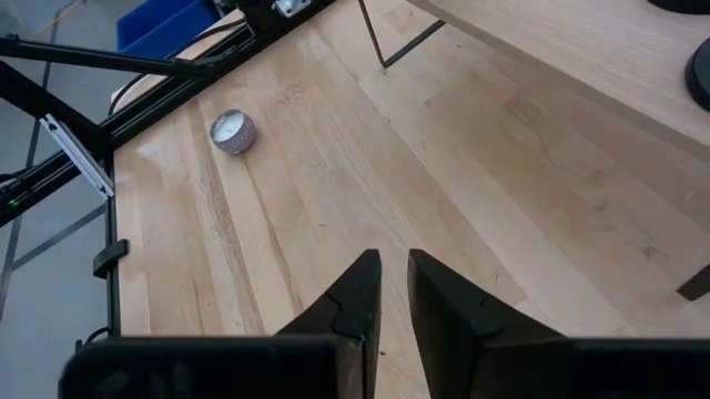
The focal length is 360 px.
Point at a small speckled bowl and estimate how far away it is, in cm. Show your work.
Pixel: (233, 131)
Endpoints: (218, 147), (249, 117)
Span in the image = √((249 − 218)² + (147 − 117)²) = 43 px
True span ≈ 6.0 cm
Depth = focal length × true span / span in the image = 360 × 6.0 / 43 = 50.2 cm
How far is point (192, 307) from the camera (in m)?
0.419
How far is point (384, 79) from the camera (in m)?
0.484
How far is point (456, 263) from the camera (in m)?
0.334
